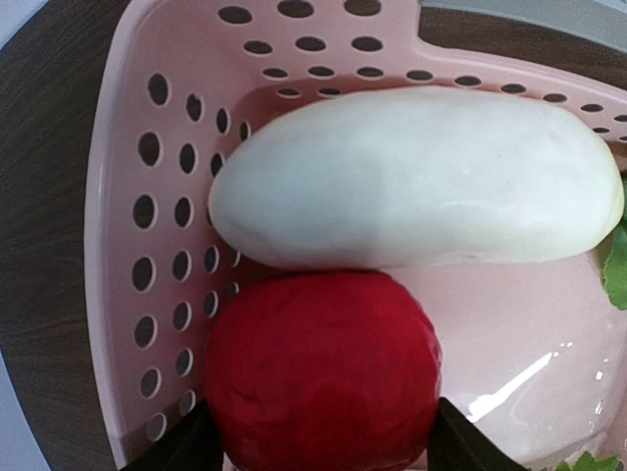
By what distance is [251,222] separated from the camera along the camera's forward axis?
0.081 meters

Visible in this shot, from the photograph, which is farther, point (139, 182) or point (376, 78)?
point (376, 78)

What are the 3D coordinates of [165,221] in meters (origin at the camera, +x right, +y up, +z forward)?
(-0.040, 0.006, 0.077)

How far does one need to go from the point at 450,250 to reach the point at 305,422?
0.169 feet

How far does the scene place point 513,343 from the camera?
0.391 ft

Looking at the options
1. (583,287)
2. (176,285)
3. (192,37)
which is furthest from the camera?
(583,287)

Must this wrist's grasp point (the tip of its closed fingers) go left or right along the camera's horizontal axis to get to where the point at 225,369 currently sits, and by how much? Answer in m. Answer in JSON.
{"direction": "left", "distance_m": 0.024}

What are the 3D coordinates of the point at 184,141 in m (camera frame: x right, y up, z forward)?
(-0.037, 0.028, 0.080)

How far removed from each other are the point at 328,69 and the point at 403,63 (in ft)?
0.070

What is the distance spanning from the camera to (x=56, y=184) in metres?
0.164

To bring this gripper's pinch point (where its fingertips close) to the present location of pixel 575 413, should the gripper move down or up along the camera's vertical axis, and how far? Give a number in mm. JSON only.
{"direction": "down", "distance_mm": 30}

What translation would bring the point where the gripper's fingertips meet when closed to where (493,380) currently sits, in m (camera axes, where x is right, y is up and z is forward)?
(0.073, -0.005, 0.029)

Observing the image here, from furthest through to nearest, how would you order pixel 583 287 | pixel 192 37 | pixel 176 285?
pixel 583 287, pixel 176 285, pixel 192 37

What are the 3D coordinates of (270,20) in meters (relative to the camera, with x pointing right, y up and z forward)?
(-0.012, 0.051, 0.062)

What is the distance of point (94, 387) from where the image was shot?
0.560 ft

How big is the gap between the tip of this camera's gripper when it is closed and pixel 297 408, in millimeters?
35

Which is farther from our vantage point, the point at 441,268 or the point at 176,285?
the point at 441,268

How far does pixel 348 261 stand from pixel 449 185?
0.099 feet

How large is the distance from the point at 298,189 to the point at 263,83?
0.047 meters

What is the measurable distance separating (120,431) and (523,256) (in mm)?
112

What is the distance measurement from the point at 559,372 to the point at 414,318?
0.102 metres

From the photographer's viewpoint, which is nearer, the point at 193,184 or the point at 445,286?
the point at 193,184

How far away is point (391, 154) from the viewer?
7.0 centimetres

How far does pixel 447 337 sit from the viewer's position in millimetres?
125

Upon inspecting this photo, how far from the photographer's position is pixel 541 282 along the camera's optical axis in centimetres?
11.5

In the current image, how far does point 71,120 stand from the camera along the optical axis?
15.8 cm

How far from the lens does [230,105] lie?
9.7cm
